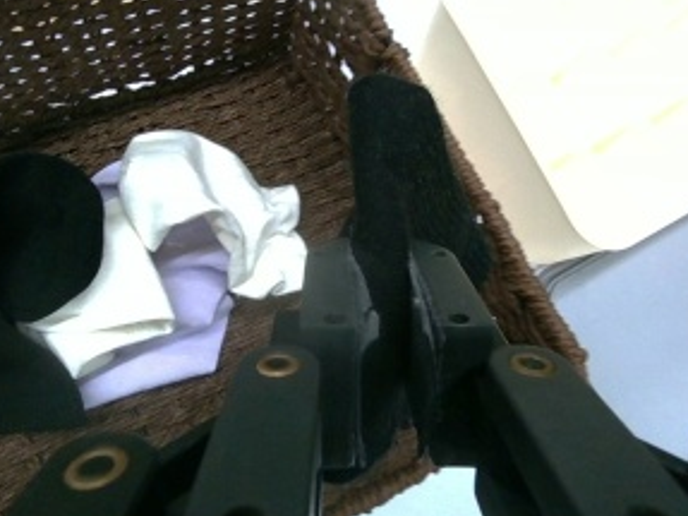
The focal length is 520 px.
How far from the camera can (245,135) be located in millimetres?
337

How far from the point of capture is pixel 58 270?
0.24 meters

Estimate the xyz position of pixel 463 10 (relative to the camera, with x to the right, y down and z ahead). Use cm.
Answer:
(8.8, -18.2, 38.1)

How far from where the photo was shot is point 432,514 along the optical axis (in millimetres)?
312

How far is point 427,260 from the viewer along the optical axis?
0.10m

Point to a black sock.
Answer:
[399, 188]

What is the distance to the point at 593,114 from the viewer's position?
1.310ft

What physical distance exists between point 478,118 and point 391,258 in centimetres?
25.5

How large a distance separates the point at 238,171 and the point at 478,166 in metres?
0.16

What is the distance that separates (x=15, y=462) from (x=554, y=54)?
44.9cm

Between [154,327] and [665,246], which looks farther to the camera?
[665,246]

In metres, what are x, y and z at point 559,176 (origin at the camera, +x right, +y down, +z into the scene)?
(0.156, -0.059, 0.379)

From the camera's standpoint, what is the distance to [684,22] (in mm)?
416

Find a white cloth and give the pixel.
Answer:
(200, 219)

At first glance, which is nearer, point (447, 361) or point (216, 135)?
point (447, 361)

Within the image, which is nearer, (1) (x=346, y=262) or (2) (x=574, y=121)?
(1) (x=346, y=262)

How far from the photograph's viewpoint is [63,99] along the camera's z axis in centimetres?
30.4

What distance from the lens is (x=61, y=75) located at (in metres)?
0.28

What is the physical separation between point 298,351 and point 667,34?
1.582 ft
